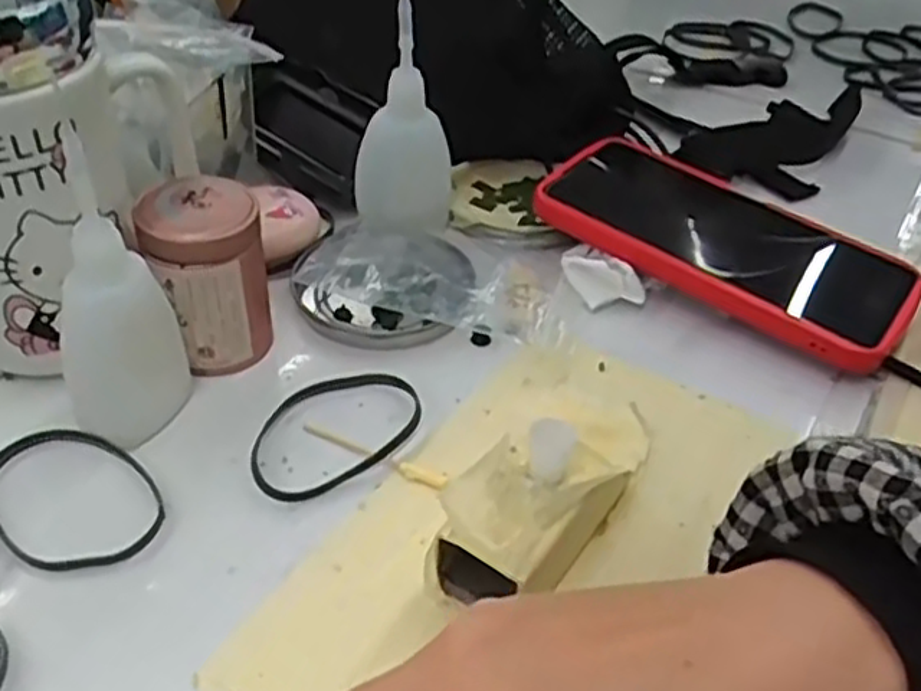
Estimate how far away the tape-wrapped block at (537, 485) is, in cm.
28.4
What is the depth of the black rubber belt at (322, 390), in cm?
33.1
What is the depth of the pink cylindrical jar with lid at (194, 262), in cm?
34.5
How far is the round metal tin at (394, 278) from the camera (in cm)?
39.5
